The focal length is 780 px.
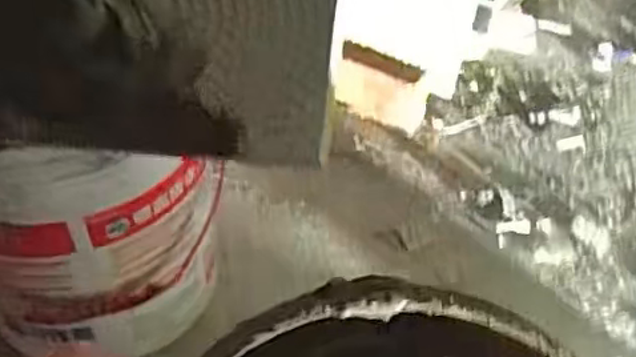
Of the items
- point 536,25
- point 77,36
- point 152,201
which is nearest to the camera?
point 77,36

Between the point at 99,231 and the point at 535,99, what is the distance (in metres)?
0.76

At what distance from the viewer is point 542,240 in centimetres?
101.4

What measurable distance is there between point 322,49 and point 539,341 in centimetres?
37.9

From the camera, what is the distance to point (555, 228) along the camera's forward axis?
3.391 feet

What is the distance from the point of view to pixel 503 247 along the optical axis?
3.334 feet

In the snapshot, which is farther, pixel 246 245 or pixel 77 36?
pixel 246 245

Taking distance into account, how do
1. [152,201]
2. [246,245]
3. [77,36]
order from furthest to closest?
[246,245] > [152,201] > [77,36]

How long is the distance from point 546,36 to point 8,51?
35.11 inches

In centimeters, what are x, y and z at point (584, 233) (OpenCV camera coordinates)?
(35.8, 7.5, 103.0)

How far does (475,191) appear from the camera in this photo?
108.3 centimetres

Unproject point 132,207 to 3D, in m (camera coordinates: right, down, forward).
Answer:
(-0.168, 0.027, 0.713)

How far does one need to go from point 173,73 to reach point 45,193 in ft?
0.49

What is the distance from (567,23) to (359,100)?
0.42 m

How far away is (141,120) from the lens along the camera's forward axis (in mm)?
635

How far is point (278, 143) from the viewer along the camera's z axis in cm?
61.2

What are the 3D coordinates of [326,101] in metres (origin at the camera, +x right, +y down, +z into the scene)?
(0.008, -0.061, 0.644)

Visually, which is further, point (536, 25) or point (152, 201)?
point (536, 25)

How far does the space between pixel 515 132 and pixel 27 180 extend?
0.76 m

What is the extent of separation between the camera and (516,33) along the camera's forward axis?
1.28 m

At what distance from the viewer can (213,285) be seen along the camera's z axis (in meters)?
0.92

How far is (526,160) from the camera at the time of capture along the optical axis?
3.747 ft
